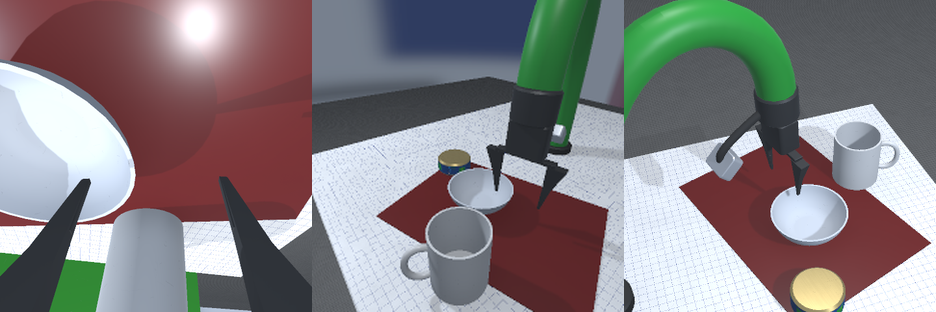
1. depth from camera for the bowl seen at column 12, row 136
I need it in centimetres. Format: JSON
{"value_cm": 17.7}
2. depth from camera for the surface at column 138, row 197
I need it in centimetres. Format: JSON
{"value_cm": 23.3}
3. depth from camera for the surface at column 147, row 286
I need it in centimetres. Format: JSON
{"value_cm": 18.8}
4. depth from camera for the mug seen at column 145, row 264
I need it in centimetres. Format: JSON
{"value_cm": 20.1}
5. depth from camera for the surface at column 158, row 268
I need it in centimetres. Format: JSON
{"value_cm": 20.1}
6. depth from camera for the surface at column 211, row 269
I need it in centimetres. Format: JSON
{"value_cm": 37.0}
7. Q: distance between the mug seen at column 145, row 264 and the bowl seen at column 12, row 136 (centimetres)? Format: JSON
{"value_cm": 15.7}
